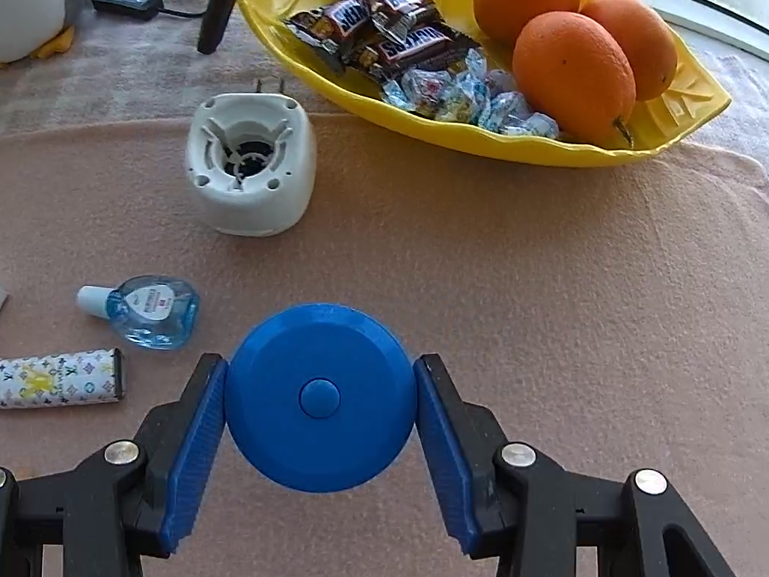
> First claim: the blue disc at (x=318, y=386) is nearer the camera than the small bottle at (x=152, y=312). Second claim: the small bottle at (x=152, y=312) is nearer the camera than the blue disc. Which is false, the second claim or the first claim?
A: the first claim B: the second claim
B
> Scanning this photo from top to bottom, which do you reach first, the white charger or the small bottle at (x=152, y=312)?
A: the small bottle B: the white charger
B
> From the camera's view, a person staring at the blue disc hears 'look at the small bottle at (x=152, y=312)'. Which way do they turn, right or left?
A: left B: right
A
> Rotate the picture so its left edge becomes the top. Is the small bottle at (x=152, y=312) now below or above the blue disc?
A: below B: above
B
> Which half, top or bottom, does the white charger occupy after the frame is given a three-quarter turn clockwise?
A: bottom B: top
A
